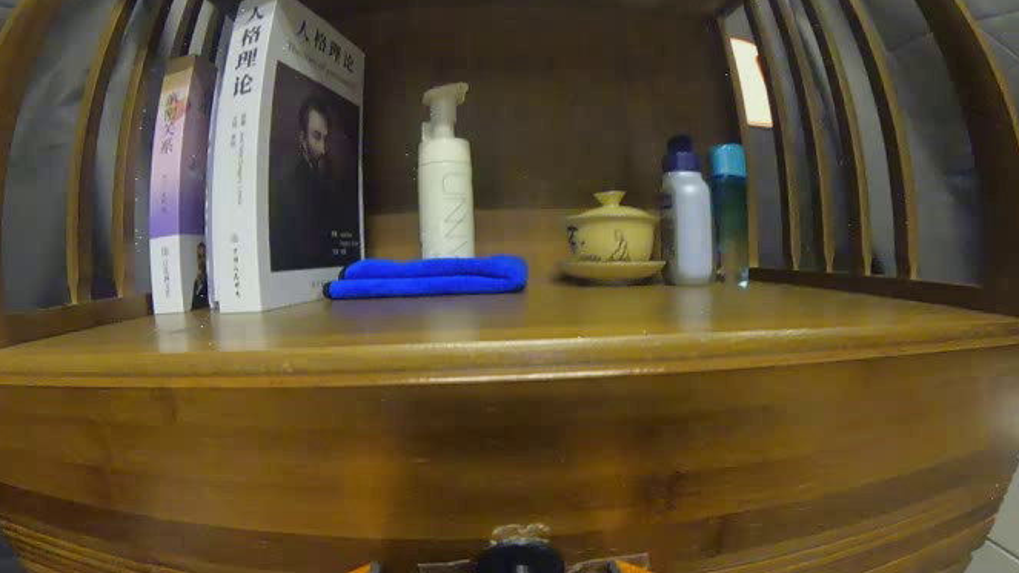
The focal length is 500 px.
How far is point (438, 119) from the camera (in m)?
0.38
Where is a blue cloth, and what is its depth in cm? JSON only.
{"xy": [497, 272], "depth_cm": 34.3}
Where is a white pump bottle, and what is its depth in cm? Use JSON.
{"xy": [441, 149], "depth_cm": 37.2}
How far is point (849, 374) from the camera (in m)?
0.14
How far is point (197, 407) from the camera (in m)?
0.13
